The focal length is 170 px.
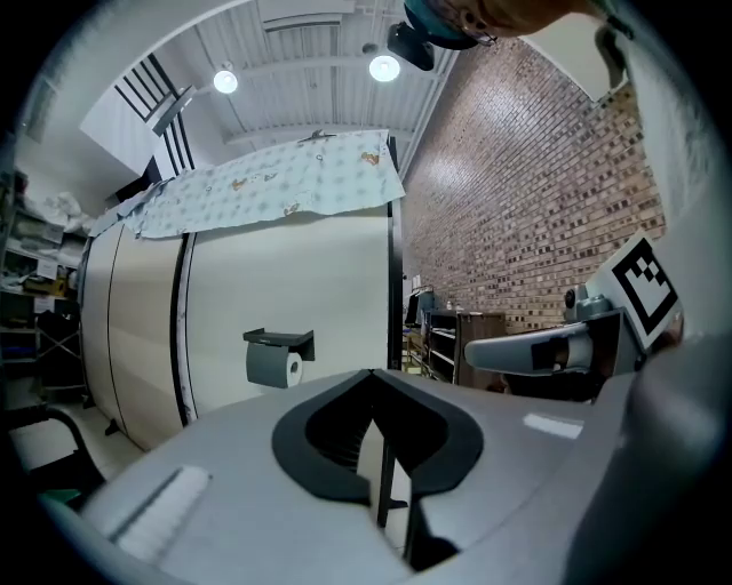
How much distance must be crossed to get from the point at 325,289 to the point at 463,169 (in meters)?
3.08

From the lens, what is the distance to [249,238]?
1.815 ft

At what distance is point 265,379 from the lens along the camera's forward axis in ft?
1.23

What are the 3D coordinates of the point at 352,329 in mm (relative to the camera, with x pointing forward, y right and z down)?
(487, -42, 114)

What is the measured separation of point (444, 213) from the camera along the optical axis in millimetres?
2917

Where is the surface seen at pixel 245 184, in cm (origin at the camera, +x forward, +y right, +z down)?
(56.4, -50.8, -44.0)

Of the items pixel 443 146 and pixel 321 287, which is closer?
pixel 321 287

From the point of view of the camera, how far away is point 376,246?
508 millimetres

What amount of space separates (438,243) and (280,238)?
3214 millimetres

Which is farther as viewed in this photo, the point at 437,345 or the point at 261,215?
the point at 437,345

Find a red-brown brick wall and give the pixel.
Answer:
[526,171]

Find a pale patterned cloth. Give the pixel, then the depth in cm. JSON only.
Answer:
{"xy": [275, 184], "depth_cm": 54.6}

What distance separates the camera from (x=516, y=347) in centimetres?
10.1

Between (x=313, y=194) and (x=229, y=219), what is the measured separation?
0.36 m

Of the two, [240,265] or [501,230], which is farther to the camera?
[501,230]

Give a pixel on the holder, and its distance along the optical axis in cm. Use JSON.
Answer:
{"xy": [277, 337], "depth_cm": 39.6}

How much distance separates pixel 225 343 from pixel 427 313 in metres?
2.56

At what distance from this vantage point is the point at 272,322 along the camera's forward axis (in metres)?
0.51

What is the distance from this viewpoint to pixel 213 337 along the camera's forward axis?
1.733 feet

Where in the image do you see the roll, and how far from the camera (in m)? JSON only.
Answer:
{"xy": [272, 365], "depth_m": 0.381}

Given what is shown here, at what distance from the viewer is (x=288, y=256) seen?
1.736 feet
